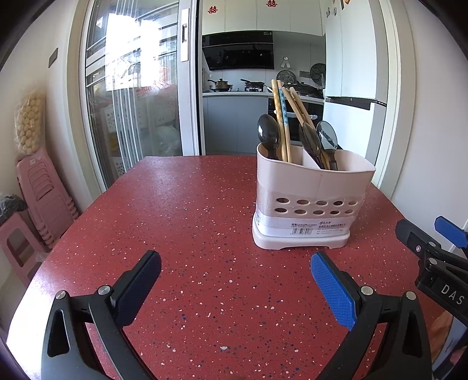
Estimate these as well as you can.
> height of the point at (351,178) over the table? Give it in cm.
12.1
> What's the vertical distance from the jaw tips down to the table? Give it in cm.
9.6
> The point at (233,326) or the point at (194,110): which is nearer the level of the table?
point at (233,326)
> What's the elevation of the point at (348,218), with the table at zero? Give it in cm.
5.7
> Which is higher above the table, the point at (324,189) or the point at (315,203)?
point at (324,189)
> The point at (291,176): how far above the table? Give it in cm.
11.6
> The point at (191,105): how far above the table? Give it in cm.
17.3
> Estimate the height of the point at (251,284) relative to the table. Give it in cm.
0.0
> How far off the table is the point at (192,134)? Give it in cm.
6.8
